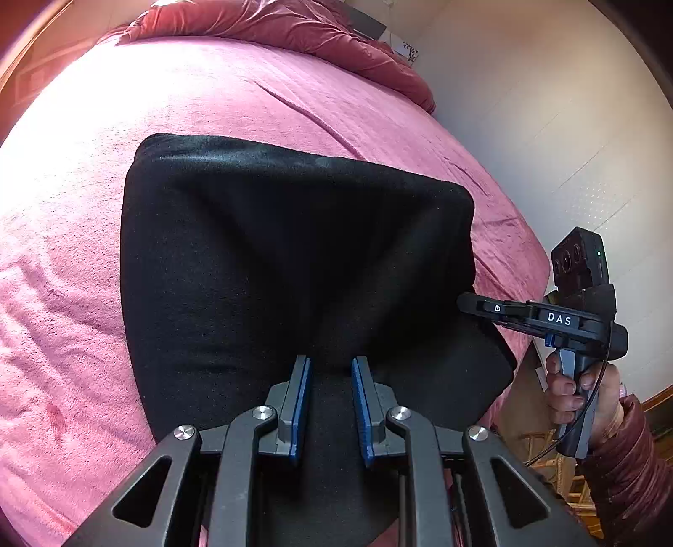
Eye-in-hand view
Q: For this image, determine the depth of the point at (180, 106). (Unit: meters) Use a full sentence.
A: In camera coordinates, the point at (180, 106) has a depth of 0.229 m.
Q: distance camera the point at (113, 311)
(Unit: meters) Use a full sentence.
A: The depth of the point at (113, 311) is 0.120 m.
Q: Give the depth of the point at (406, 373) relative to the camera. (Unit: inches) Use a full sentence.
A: Looking through the camera, the point at (406, 373) is about 6.5 in away.
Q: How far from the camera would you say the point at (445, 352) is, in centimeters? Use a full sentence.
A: From the lens, the point at (445, 352) is about 18.0 cm away.
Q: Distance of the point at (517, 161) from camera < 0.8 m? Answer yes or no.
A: no
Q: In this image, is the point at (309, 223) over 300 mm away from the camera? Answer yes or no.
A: no
